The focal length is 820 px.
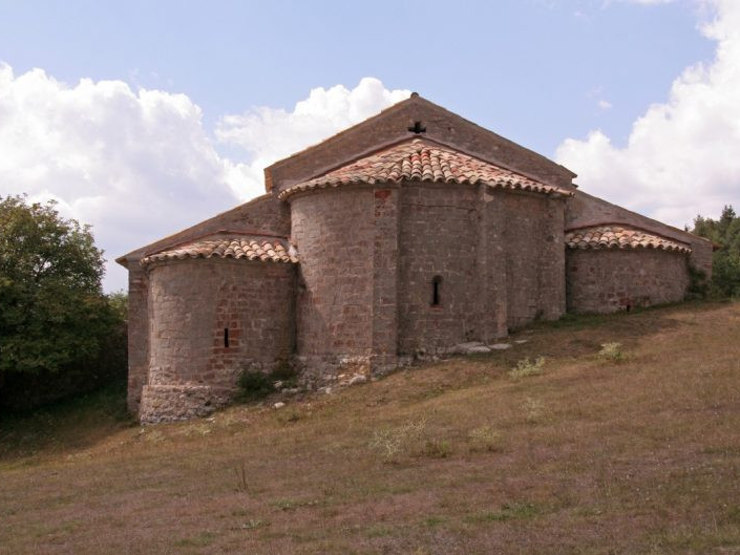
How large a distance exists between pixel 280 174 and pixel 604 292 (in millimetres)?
9596

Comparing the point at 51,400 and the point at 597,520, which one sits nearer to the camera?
the point at 597,520

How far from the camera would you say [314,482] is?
37.9ft

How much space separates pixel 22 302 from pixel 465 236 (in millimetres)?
13772

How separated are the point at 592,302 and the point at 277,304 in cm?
875

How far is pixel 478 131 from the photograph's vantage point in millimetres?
23740

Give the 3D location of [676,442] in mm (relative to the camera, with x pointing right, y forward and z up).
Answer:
(4308, 11518, -2316)

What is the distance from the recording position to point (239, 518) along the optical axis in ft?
32.7

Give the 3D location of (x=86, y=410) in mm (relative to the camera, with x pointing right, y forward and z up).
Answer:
(-8678, 25153, -4082)

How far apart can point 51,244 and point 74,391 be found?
16.3 ft

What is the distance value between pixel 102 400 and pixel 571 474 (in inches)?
741

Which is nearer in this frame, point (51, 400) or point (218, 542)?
point (218, 542)

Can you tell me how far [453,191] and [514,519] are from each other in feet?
41.1

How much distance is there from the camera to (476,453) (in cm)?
1228

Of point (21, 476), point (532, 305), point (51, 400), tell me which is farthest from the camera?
point (51, 400)

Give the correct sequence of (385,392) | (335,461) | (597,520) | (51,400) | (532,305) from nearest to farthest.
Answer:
(597,520) < (335,461) < (385,392) < (532,305) < (51,400)

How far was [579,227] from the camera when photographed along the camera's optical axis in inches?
942

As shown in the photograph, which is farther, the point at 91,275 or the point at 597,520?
the point at 91,275

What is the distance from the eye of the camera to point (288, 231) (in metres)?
22.6

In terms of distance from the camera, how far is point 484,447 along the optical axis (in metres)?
12.5

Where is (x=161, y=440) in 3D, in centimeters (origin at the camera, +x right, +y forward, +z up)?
(-469, 1845, -366)

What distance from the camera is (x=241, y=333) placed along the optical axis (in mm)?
20682

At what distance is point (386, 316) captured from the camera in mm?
19733
